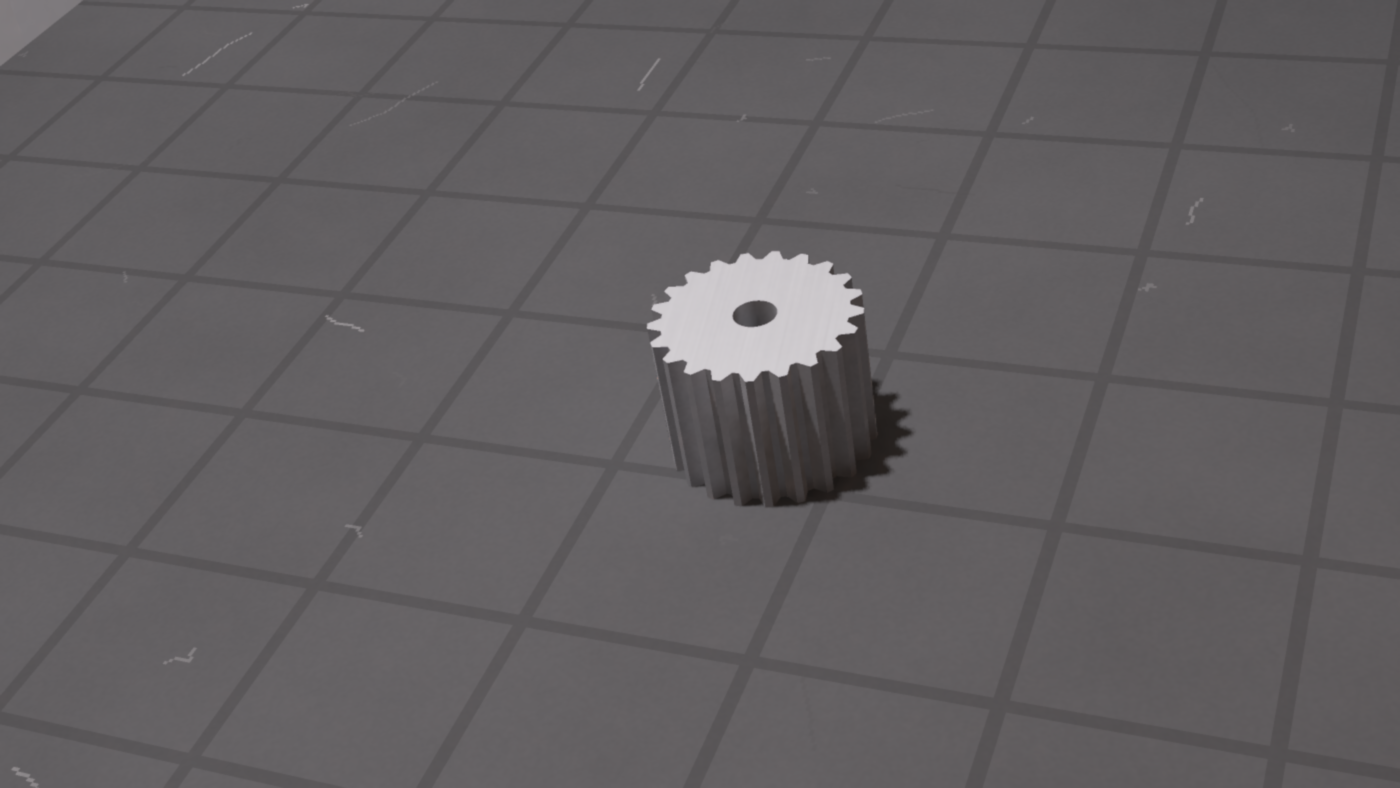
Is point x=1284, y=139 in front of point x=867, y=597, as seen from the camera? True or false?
False.
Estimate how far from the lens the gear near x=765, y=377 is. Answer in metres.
About 0.232 m.
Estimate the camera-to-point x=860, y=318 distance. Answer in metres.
About 0.239 m.
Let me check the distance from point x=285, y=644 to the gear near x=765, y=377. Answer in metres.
About 0.071 m.
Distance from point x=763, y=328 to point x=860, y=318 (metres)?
About 0.013 m.
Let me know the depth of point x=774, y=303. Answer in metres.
About 0.243 m.
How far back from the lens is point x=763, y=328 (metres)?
About 0.239 m.
